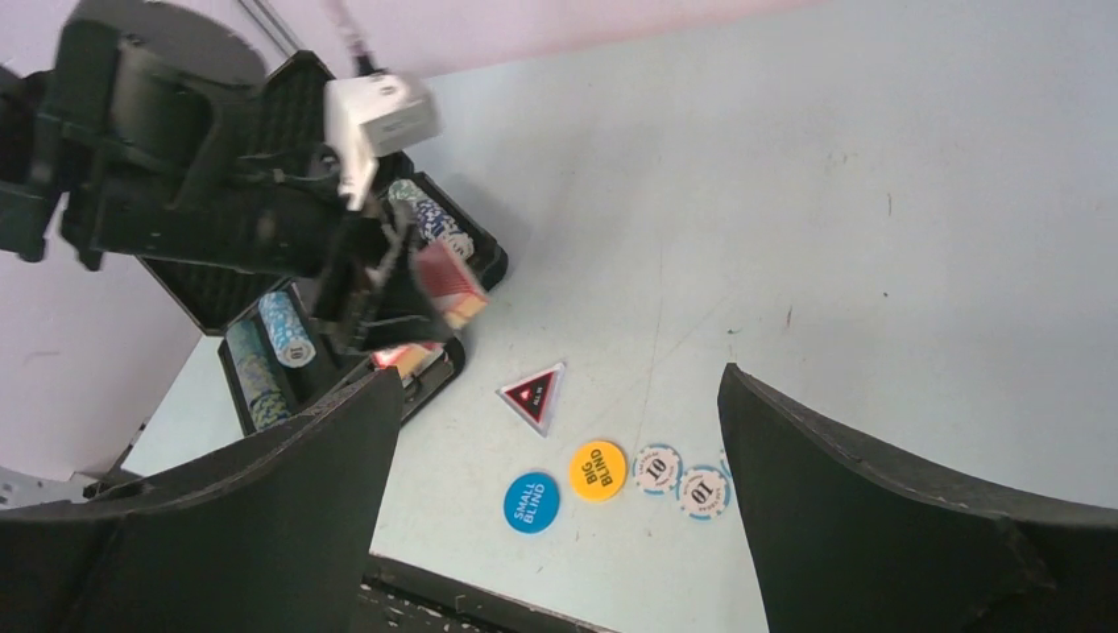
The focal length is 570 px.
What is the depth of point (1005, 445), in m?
0.374
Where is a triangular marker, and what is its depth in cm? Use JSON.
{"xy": [529, 394], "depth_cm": 53.9}
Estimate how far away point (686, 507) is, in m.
0.432
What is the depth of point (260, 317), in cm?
68.2
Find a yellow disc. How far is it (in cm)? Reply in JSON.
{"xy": [599, 464], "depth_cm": 47.4}
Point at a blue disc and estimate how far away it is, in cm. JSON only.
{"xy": [533, 491], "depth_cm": 48.5}
